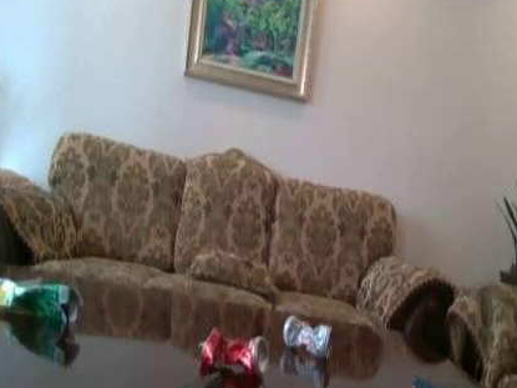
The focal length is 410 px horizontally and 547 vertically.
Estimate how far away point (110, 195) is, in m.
2.292
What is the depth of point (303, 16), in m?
2.684
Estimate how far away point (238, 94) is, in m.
2.676
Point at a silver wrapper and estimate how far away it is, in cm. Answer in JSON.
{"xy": [299, 333], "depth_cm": 98.6}
